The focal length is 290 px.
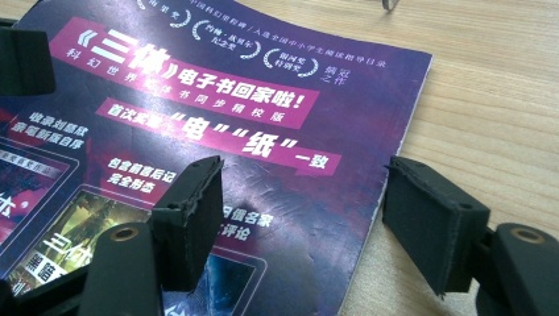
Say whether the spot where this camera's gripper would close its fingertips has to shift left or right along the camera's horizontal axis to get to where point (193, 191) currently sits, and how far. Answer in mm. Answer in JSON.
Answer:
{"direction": "left", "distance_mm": 31}

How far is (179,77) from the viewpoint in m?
0.148

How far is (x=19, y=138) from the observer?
13.5 cm

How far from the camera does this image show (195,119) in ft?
0.444

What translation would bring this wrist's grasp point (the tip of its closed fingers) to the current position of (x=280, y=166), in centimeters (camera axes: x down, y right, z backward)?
(-0.3, -0.8, -0.2)

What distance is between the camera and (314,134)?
119 millimetres

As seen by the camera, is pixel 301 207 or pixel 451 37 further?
pixel 451 37

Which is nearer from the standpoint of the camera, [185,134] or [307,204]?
[307,204]

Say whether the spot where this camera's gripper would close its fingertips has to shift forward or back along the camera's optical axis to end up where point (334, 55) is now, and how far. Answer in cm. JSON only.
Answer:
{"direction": "forward", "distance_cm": 3.1}

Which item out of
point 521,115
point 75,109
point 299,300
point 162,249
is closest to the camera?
point 162,249

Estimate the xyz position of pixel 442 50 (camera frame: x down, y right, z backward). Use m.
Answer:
(-0.054, 0.083, -0.144)

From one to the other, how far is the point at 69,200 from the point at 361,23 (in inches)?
6.88

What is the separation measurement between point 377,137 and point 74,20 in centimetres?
17.1

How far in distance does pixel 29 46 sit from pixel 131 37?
0.191 feet

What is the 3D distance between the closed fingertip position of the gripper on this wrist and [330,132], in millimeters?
22

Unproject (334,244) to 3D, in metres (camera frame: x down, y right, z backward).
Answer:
(0.029, 0.018, -0.095)

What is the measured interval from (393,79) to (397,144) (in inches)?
1.38

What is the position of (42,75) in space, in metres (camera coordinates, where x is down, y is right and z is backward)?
(-0.032, -0.091, -0.109)

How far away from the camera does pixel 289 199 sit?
10.6cm

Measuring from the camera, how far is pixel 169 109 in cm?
14.0

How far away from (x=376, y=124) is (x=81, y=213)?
0.412 ft

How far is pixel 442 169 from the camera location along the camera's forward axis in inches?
4.36

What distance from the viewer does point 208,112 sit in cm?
13.7

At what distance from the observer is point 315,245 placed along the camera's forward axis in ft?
0.314

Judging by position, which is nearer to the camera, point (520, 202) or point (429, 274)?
point (429, 274)

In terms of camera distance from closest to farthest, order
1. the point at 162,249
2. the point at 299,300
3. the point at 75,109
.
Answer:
1. the point at 162,249
2. the point at 299,300
3. the point at 75,109

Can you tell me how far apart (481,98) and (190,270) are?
13.5 cm
